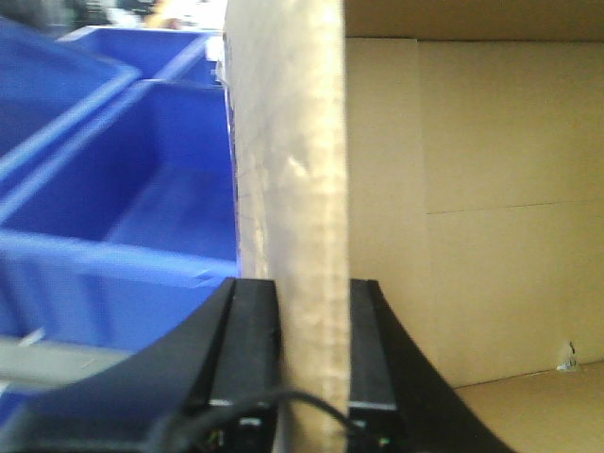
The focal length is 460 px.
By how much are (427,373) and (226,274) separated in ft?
1.124

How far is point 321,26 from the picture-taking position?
2.96 inches

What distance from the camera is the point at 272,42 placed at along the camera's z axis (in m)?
0.101

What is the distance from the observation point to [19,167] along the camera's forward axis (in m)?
0.518

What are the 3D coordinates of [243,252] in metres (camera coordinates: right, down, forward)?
(-0.024, 0.024, 0.231)

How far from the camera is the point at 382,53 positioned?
33.0 centimetres

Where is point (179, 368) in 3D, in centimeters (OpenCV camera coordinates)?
(-1.7, 2.5, 7.2)

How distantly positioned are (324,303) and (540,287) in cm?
33.7

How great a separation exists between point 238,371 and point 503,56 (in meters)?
0.327

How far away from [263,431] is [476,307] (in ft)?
0.991

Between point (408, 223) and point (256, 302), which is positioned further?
point (408, 223)

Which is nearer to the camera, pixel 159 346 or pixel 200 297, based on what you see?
pixel 159 346

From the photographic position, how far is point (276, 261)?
4.05 inches

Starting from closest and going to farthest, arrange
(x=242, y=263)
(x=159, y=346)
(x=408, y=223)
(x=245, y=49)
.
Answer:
(x=159, y=346) → (x=245, y=49) → (x=242, y=263) → (x=408, y=223)

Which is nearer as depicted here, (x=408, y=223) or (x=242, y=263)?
(x=242, y=263)

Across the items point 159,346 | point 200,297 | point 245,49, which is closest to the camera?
point 159,346

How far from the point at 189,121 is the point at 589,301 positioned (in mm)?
660

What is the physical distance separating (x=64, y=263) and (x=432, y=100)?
35.1cm

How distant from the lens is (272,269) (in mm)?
109

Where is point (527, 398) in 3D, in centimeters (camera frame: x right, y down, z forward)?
(17.0, 13.9, 33.7)

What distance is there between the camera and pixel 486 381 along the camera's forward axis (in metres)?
0.341

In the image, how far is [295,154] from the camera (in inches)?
3.31

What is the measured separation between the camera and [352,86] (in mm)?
342
